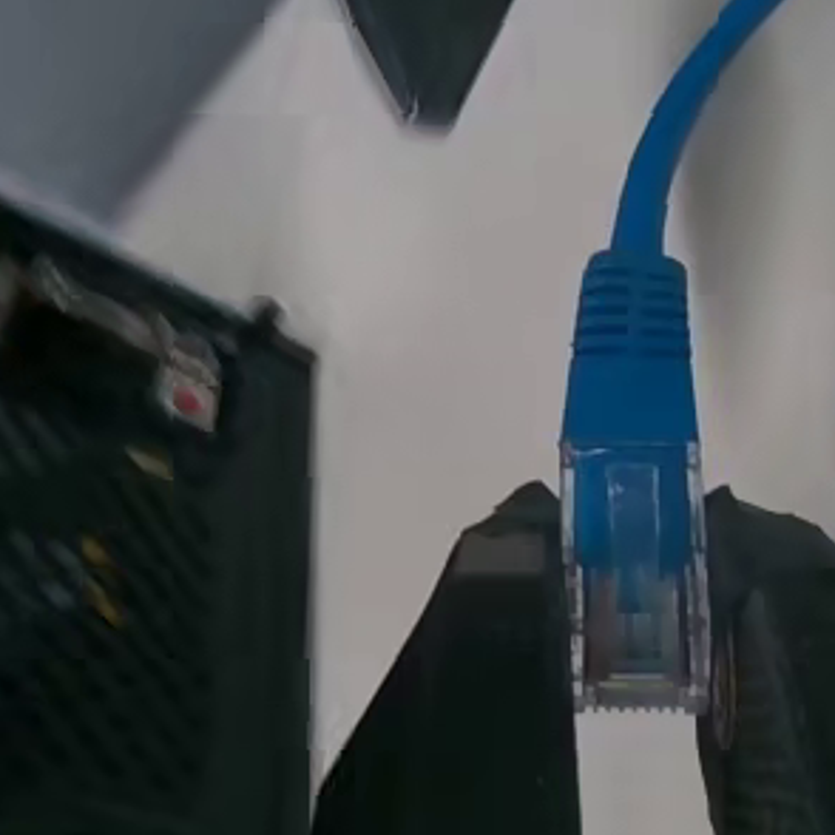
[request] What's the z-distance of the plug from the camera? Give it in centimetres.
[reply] The estimated depth of the plug from the camera is 9.2 centimeters.
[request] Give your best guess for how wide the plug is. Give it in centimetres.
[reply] The width across the plug works out to 1.1 centimeters.
